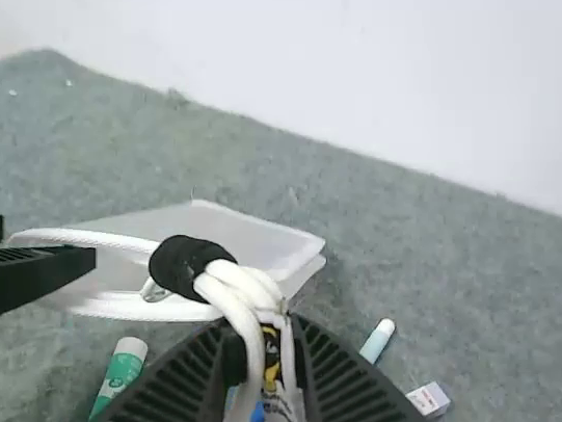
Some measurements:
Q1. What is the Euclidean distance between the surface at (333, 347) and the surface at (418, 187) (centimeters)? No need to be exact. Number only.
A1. 51

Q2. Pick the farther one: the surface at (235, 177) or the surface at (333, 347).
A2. surface at (235, 177)

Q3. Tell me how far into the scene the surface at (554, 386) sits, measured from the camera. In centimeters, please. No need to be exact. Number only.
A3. 37

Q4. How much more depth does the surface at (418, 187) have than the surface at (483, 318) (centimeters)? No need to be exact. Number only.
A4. 17

